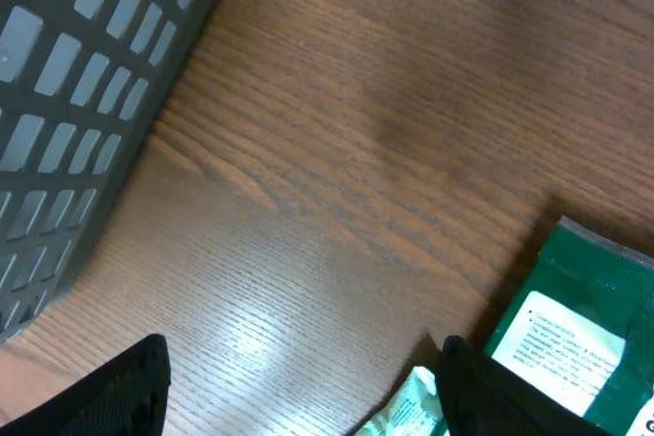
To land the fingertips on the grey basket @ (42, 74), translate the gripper 0.102 meters to the left, 0.055 meters up and 0.094 meters forward.
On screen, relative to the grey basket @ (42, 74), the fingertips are lower.
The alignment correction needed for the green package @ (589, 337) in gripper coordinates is 0.155 meters to the right and 0.076 meters down.
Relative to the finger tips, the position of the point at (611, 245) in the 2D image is higher.
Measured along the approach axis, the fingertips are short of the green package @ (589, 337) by 0.088 meters.
